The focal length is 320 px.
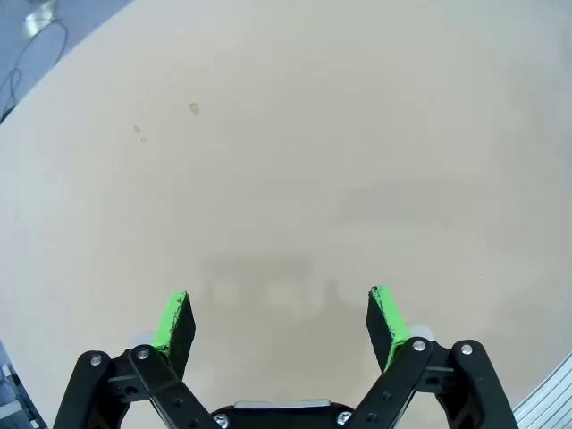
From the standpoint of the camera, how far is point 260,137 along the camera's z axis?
0.859 feet

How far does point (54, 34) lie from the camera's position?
1393mm

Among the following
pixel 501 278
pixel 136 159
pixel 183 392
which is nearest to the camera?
pixel 183 392

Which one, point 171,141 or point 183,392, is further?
point 171,141

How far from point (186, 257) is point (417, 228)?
0.621ft

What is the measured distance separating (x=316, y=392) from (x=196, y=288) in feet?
0.433

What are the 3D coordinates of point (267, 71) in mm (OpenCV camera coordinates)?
(-16, -131, 267)

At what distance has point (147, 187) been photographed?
26.8 centimetres

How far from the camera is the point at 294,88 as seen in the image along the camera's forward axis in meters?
0.263

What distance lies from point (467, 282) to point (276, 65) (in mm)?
248

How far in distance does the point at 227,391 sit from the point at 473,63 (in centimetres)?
37.3

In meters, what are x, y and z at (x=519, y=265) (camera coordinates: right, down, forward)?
(0.205, 0.041, 0.230)

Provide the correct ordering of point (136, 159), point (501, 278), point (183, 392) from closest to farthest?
point (183, 392)
point (501, 278)
point (136, 159)

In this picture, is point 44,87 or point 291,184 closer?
point 291,184

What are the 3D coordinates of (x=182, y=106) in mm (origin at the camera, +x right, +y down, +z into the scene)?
(-93, -101, 272)

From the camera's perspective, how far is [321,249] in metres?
0.249

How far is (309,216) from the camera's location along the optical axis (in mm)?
252

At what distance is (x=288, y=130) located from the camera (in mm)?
260

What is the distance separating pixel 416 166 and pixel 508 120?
11.3 centimetres

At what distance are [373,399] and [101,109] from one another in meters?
0.337

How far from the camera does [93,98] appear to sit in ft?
0.933

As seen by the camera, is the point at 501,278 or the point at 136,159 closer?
the point at 501,278

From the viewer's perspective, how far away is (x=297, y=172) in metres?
0.256
